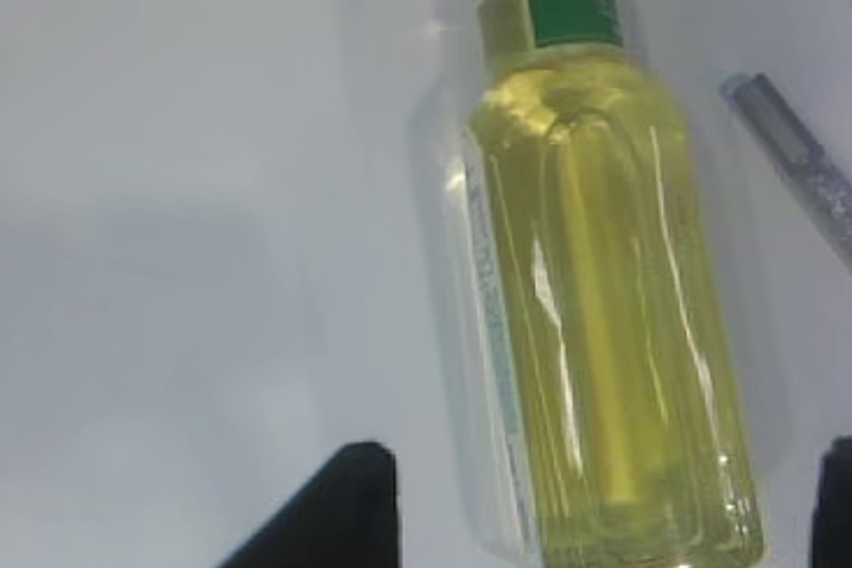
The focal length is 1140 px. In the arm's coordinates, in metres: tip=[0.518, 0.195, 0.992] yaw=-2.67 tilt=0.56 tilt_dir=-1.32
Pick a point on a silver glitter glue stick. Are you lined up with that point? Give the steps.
Silver glitter glue stick: pixel (827, 196)
Where the gripper would land: (502, 456)
Offset right in the picture ~ 0.100 m
Offset up in the picture ~ 0.078 m
Picture right, in the arm's axes = (cos(yaw), sin(yaw)) = (cos(-2.67), sin(-2.67)) = (-0.891, -0.454)
Picture up, in the arm's axes = (-sin(yaw), cos(yaw)) = (0.454, -0.891)
Move = offset right * picture right + offset up * picture up = 0.100 * (-0.891, -0.454) + 0.078 * (0.454, -0.891) = (-0.054, -0.115) m
Goal = tip + move = (0.518, 0.195) + (-0.054, -0.115) = (0.464, 0.080) m
Length of the move = sqrt((-0.054)**2 + (-0.115)**2) = 0.127 m
Lined up (within 0.02 m)? 0.127 >= 0.02, so no
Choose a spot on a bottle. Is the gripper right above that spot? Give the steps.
Bottle: pixel (611, 338)
Where the gripper would land: (502, 456)
Offset right in the picture ~ 0.025 m
Offset up in the picture ~ 0.030 m
Picture right, in the arm's axes = (cos(yaw), sin(yaw)) = (cos(-2.67), sin(-2.67)) = (-0.891, -0.454)
Picture up, in the arm's axes = (-sin(yaw), cos(yaw)) = (0.454, -0.891)
Move = offset right * picture right + offset up * picture up = 0.025 * (-0.891, -0.454) + 0.030 * (0.454, -0.891) = (-0.009, -0.038) m
Goal = tip + move = (0.518, 0.195) + (-0.009, -0.038) = (0.509, 0.157) m
Length of the move = sqrt((-0.009)**2 + (-0.038)**2) = 0.039 m
Lined up (within 0.02 m)? 0.039 >= 0.02, so no
